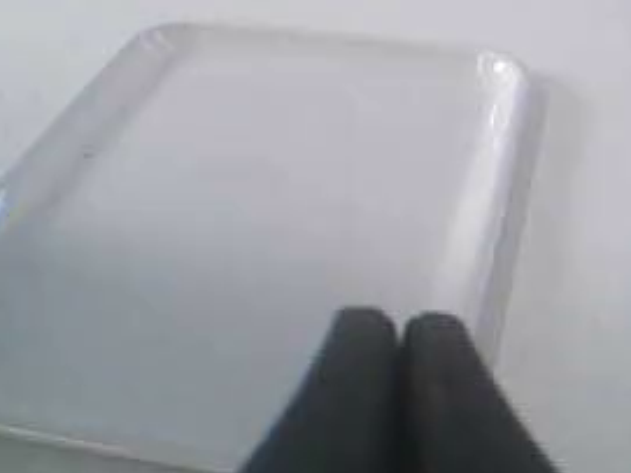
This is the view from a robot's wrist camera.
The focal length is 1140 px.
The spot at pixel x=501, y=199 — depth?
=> approximately 17.5 in
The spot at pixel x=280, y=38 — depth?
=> approximately 22.2 in
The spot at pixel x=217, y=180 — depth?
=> approximately 18.5 in
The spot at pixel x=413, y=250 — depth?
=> approximately 16.6 in
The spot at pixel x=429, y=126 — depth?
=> approximately 19.3 in
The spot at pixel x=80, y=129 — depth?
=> approximately 20.0 in
